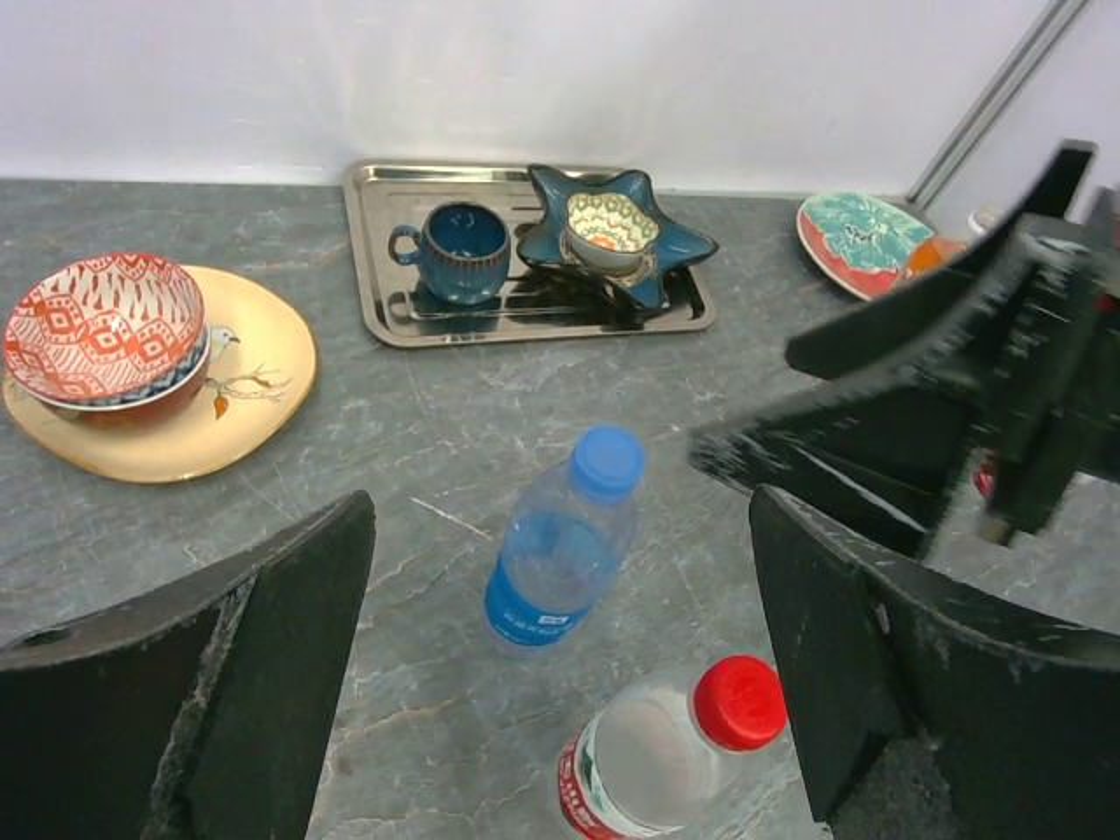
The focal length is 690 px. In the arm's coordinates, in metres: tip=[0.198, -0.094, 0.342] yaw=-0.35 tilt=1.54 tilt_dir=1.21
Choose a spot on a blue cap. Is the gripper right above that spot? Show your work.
Blue cap: at (608, 455)
Where the gripper would land: (437, 786)
Error right in the image ≈ 0.046 m
Error up in the image ≈ 0.097 m
Image right, in the arm's axes = (cos(yaw), sin(yaw)) = (cos(-0.35), sin(-0.35)) = (0.939, -0.343)
Image up, in the arm's axes = (-sin(yaw), cos(yaw)) = (0.343, 0.939)
Move = error right × image right + error up × image up = 0.046 × (0.939, -0.343) + 0.097 × (0.343, 0.939) = (0.076, 0.075) m
New position = tip + move = (0.198, -0.094) + (0.076, 0.075) = (0.274, -0.019) m
Distance to move = √(0.076² + 0.075²) = 0.107 m
Lined up (within 0.02 m)? 0.107 ≥ 0.02, so no
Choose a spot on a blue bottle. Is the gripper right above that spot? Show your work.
Blue bottle: at (573, 524)
Where the gripper would land: (437, 786)
Error right in the image ≈ 0.040 m
Error up in the image ≈ 0.084 m
Image right, in the arm's axes = (cos(yaw), sin(yaw)) = (cos(-0.35), sin(-0.35)) = (0.939, -0.343)
Image up, in the arm's axes = (-sin(yaw), cos(yaw)) = (0.343, 0.939)
Move = error right × image right + error up × image up = 0.040 × (0.939, -0.343) + 0.084 × (0.343, 0.939) = (0.066, 0.065) m
New position = tip + move = (0.198, -0.094) + (0.066, 0.065) = (0.264, -0.029) m
Distance to move = √(0.066² + 0.065²) = 0.093 m
Lined up (within 0.02 m)? 0.093 ≥ 0.02, so no
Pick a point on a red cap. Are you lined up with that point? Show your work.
Red cap: at (737, 699)
Where the gripper would land: (437, 786)
Error right in the image ≈ 0.088 m
Error up in the image ≈ -0.006 m (as if seen from straight overhead; perspective puts the point's pixel above the landing spot)
Image right, in the arm's axes = (cos(yaw), sin(yaw)) = (cos(-0.35), sin(-0.35)) = (0.939, -0.343)
Image up, in the arm's axes = (-sin(yaw), cos(yaw)) = (0.343, 0.939)
Move = error right × image right + error up × image up = 0.088 × (0.939, -0.343) + (-0.006) × (0.343, 0.939) = (0.081, -0.036) m
New position = tip + move = (0.198, -0.094) + (0.081, -0.036) = (0.279, -0.130) m
Distance to move = √(0.081² + (-0.036)²) = 0.089 m
Lined up (within 0.02 m)? 0.089 ≥ 0.02, so no
